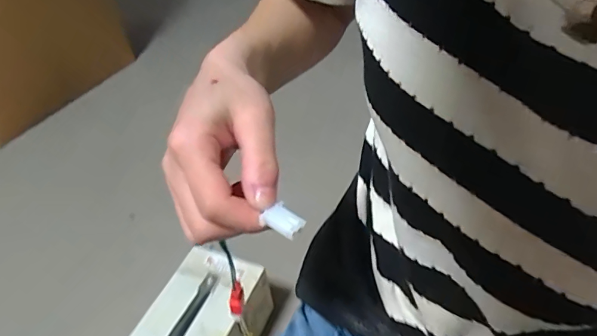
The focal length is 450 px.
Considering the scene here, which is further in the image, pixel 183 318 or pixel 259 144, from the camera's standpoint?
pixel 183 318

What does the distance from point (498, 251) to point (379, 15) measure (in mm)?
129

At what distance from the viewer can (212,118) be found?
0.23 meters

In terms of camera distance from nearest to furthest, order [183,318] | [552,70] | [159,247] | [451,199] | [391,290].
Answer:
[552,70]
[451,199]
[391,290]
[183,318]
[159,247]

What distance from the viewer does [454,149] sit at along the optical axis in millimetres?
205

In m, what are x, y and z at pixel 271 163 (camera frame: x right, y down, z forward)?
(-0.014, -0.002, 0.226)

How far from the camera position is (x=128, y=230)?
1.60 m

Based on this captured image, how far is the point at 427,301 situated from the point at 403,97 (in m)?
0.13

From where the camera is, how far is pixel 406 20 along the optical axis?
21.2 centimetres

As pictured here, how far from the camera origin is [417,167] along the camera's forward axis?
0.23m

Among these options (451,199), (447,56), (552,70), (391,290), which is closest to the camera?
(552,70)

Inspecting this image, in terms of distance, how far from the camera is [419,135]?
21.9cm

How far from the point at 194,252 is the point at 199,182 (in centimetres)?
63.5

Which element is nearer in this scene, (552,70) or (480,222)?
(552,70)

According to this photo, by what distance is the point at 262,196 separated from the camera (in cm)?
22.3

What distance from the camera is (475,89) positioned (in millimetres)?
193

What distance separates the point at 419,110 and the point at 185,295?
665 millimetres

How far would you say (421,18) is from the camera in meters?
0.21

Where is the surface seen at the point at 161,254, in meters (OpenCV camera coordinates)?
(-0.507, 0.321, 1.681)

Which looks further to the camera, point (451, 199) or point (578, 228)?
point (451, 199)

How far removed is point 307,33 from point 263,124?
157mm

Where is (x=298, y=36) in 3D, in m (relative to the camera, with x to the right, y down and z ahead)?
(0.000, -0.102, 0.353)

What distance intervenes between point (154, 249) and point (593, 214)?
5.507 ft
